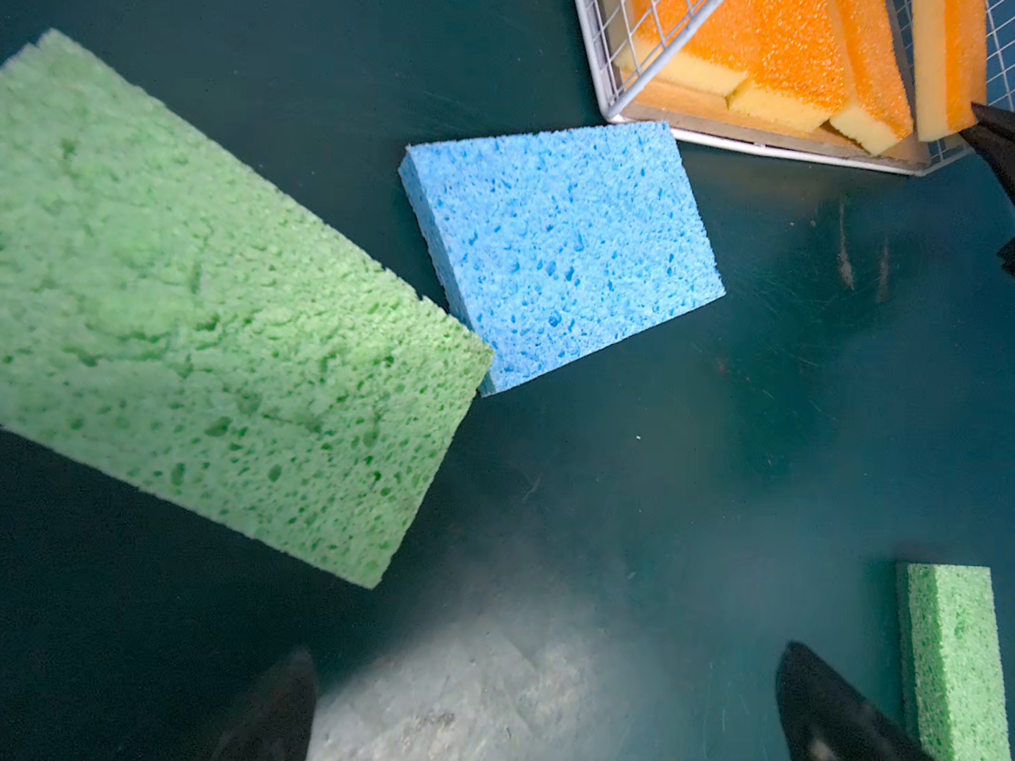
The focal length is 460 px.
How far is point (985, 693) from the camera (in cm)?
25.4
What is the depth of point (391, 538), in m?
0.12
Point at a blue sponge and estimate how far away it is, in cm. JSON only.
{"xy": [561, 218], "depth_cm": 15.8}
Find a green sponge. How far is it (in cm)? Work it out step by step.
Pixel: (130, 304)
Opposite edges: (89, 464), (240, 162)
Size in pixels = √((240 − 89)² + (464 − 162)²) = 338 px
Real size ≈ 6.9 cm
Depth = focal length × real size ÷ size in pixels = 460 × 6.9 ÷ 338 = 9.4 cm
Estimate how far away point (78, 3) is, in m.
0.12
